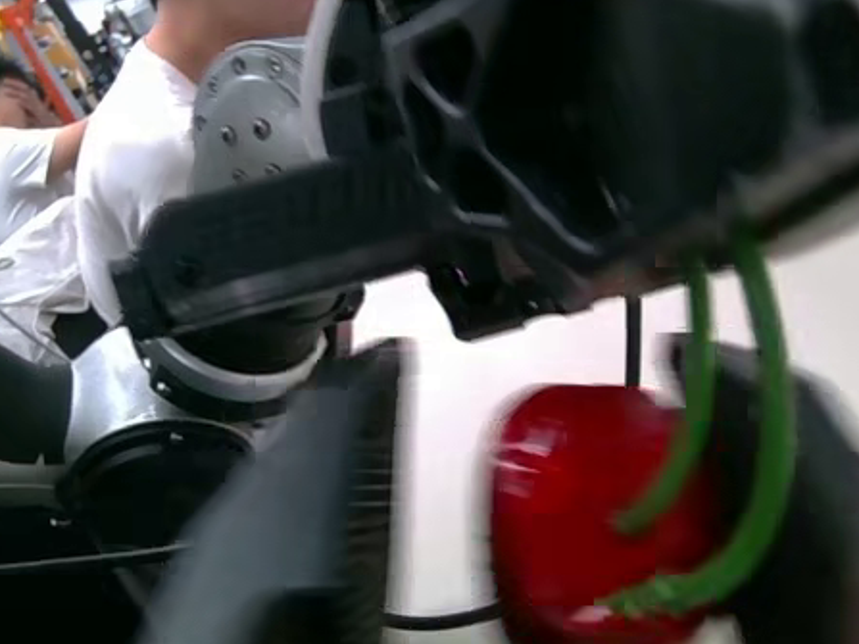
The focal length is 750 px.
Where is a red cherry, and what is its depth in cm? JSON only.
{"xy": [579, 450], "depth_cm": 7.5}
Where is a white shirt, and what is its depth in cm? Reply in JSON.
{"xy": [135, 162], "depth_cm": 83.4}
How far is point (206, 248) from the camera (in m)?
0.109
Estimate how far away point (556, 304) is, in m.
0.098
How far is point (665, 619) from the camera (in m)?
0.070
